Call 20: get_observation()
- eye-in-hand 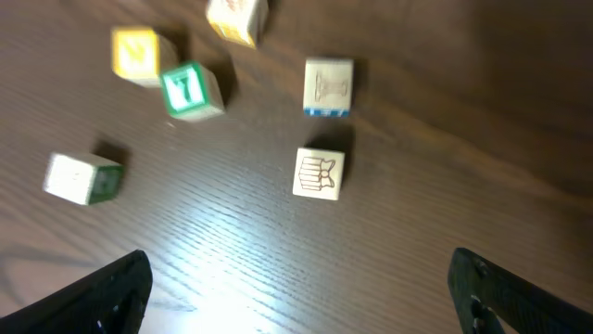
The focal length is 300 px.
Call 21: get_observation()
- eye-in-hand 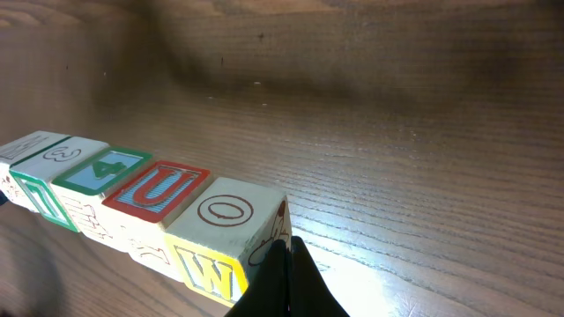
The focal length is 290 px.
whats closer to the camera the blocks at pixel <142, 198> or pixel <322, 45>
Pretty sure it's the blocks at pixel <142, 198>.
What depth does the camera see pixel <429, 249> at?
17.7 centimetres, roughly.
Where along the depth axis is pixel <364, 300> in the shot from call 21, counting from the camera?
Approximately 19.4 centimetres.
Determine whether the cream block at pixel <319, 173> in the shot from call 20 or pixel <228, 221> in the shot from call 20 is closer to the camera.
I'd say the cream block at pixel <319, 173> in the shot from call 20.
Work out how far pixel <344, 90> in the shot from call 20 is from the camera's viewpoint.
It's 18.7 centimetres away.
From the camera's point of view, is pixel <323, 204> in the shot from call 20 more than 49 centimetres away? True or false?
False.
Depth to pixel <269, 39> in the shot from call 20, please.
It's 22.2 centimetres away.
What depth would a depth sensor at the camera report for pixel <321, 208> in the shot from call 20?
Somewhere near 22.3 centimetres.
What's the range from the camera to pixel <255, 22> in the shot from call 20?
Somewhere near 20.2 centimetres.
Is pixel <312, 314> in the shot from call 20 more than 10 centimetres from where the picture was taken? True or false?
True.
